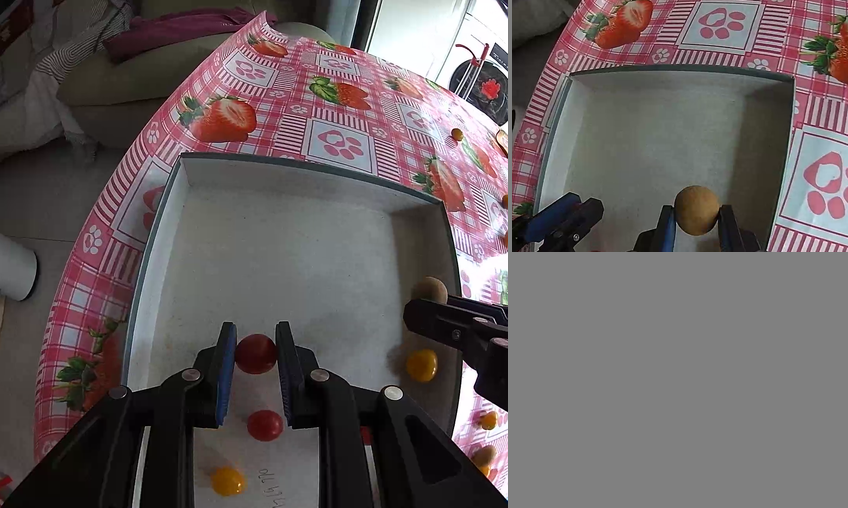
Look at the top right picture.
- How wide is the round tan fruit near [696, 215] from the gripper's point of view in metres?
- 0.022 meters.
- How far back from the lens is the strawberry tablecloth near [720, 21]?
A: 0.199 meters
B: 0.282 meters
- A
